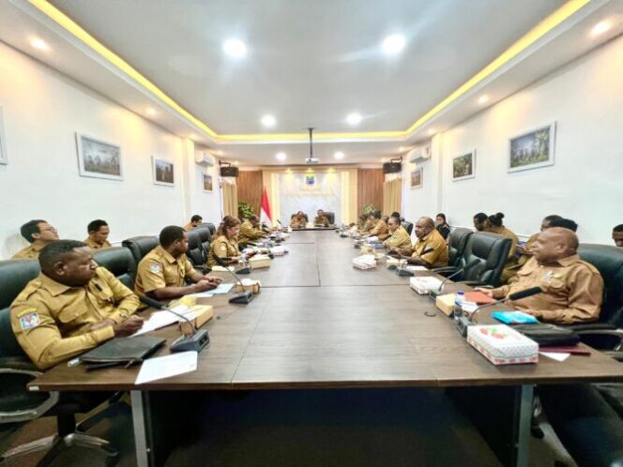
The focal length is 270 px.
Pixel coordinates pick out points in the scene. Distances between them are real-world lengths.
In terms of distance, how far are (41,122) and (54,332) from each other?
291 centimetres

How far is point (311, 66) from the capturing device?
10.7 ft

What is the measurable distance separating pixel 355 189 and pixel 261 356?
31.7 ft

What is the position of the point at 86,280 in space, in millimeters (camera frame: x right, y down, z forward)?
(-1164, 245, 1385)

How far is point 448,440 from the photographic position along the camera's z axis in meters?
1.50

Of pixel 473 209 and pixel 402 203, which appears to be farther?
pixel 402 203

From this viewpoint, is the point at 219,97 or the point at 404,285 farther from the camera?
the point at 219,97

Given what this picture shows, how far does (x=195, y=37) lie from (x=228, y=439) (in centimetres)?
339

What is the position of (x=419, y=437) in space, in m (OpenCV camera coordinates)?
(0.62, 1.17, 1.53)

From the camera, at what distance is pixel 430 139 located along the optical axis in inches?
256

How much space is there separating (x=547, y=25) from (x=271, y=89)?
10.4 feet

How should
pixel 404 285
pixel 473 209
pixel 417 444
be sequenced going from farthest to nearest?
pixel 473 209, pixel 404 285, pixel 417 444

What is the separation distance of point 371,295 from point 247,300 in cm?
83

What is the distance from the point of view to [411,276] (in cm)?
229

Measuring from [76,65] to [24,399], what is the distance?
10.7ft

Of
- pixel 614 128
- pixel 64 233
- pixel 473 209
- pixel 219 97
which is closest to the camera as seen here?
pixel 614 128

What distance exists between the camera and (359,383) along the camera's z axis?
0.92 m

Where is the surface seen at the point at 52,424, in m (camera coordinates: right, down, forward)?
(-1.65, 1.21, 1.70)

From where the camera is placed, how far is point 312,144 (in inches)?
269

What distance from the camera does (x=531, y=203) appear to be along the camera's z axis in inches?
143

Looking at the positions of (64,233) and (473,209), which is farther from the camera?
(473,209)

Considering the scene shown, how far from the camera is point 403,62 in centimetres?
322

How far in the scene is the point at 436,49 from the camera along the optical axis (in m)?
2.94
